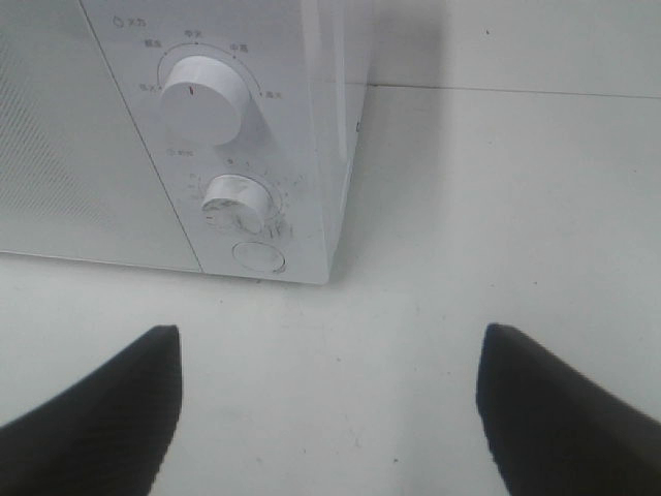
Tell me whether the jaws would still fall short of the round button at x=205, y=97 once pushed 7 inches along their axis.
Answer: nope
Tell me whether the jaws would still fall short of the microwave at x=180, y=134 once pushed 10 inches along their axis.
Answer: nope
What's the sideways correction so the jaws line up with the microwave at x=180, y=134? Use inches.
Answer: About 2.7 inches left.
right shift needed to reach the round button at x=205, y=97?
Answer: nope
